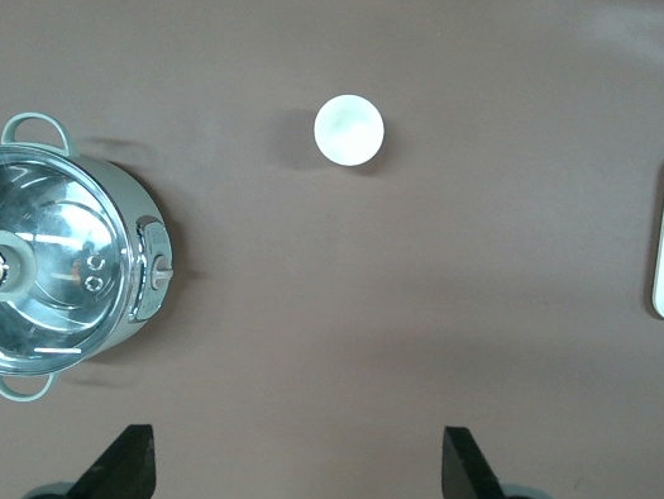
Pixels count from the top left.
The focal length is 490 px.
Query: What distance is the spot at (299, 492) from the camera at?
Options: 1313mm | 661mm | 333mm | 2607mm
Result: 661mm
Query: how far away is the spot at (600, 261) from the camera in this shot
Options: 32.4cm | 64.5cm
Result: 64.5cm
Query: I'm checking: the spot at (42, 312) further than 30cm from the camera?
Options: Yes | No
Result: Yes
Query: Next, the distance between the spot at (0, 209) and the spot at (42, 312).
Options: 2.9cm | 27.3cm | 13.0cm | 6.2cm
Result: 13.0cm
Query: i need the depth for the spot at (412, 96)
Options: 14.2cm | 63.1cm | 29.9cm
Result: 63.1cm
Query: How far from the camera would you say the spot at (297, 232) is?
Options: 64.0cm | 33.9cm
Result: 64.0cm
